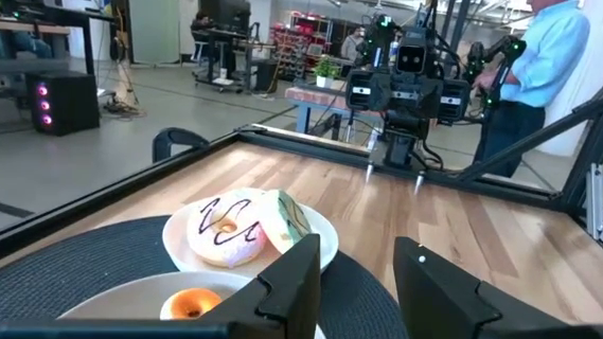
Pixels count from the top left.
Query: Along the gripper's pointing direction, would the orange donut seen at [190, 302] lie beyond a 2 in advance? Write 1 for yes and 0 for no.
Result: 1
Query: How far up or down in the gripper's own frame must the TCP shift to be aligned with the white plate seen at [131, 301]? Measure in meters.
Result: Down 0.119 m.
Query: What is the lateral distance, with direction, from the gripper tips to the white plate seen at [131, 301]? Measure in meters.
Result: Left 0.173 m.
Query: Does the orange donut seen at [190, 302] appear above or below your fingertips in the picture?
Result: Below.
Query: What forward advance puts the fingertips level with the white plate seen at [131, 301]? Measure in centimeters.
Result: 13.1 cm.
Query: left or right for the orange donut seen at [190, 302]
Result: Left.
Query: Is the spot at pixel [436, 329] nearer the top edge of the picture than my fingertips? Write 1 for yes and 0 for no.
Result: 0.
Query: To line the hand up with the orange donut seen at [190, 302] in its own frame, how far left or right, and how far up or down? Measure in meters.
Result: Left 0.127 m, down 0.122 m.
